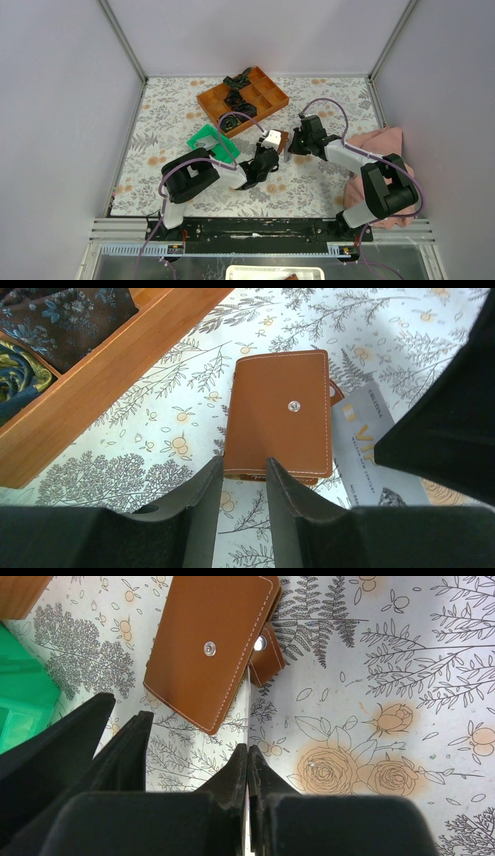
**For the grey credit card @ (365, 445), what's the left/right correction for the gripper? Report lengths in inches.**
right 3.0 in

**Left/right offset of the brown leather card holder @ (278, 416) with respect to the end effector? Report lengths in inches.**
right 0.9 in

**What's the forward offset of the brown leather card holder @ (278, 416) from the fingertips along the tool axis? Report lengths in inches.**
1.6 in

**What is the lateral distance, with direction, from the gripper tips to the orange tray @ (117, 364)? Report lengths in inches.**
left 4.3 in

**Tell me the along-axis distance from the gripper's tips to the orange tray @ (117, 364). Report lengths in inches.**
3.8 in

